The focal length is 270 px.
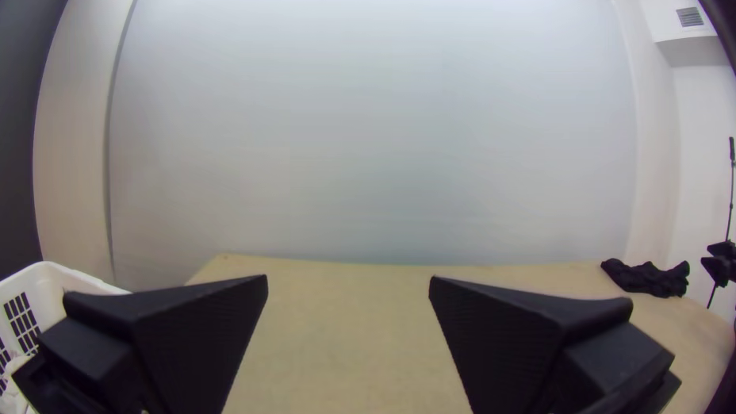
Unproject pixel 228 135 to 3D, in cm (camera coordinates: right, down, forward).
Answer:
(-29.3, -15.4, 51.1)

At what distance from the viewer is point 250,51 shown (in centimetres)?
47.8

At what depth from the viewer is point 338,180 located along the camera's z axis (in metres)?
0.565

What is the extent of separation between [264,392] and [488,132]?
646 mm

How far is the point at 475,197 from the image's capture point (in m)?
0.620

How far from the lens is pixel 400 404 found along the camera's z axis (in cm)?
18.6

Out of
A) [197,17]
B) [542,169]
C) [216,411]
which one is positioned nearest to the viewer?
[216,411]

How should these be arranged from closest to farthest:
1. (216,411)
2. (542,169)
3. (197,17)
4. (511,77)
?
(216,411) < (197,17) < (511,77) < (542,169)

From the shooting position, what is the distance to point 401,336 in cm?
28.3

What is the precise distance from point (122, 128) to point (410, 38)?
72.9cm

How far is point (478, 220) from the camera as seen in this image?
0.633 m

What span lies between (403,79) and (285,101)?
250 millimetres

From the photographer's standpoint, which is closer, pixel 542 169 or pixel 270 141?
pixel 270 141

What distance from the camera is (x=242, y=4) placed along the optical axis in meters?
0.445

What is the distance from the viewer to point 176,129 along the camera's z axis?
488mm

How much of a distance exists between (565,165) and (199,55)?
99.2 cm

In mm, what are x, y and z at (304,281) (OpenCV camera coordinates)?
(-91, 110, 383)

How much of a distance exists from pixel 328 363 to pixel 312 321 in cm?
7.1

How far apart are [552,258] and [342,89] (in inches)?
30.14

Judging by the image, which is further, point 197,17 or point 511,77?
point 511,77

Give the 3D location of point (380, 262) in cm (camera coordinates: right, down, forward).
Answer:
(2.9, 12.5, 61.4)

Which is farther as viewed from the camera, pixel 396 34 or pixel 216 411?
pixel 396 34

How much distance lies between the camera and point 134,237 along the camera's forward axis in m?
0.514
